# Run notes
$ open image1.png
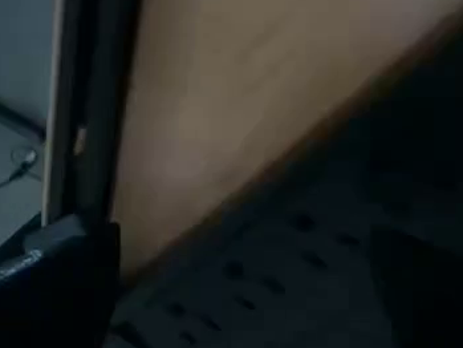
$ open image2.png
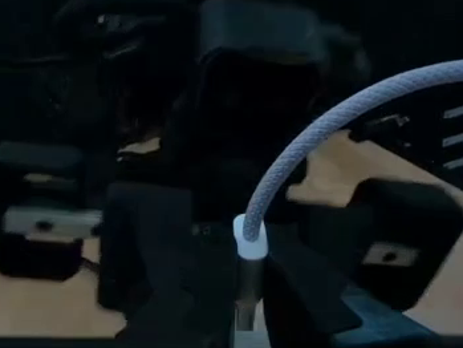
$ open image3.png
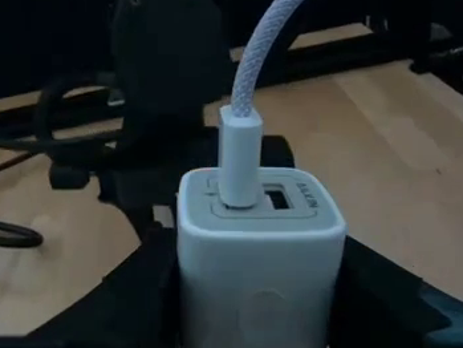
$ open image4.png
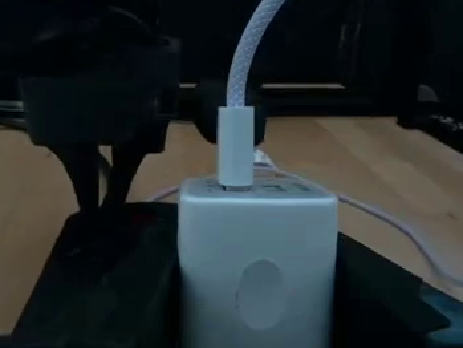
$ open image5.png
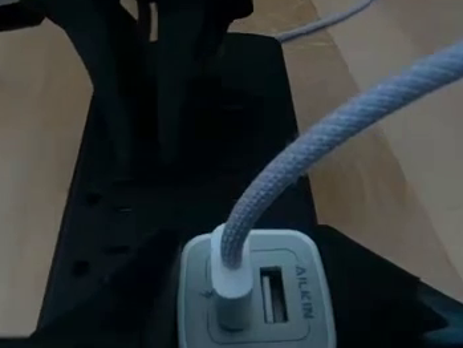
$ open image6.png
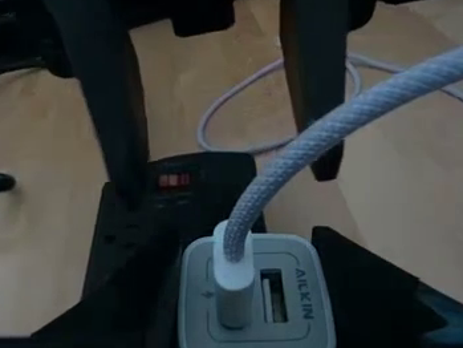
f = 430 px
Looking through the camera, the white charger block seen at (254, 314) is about 9 centimetres away.
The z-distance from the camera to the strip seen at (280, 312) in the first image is 16 centimetres.
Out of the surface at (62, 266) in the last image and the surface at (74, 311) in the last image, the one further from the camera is the surface at (62, 266) in the last image.
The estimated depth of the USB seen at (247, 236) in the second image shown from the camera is 10 centimetres.
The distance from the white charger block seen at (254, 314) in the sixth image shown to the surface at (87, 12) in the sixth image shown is 8 centimetres.
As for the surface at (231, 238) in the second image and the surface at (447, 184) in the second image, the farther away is the surface at (447, 184) in the second image.
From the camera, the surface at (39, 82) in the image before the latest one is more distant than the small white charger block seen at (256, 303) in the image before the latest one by 18 centimetres.
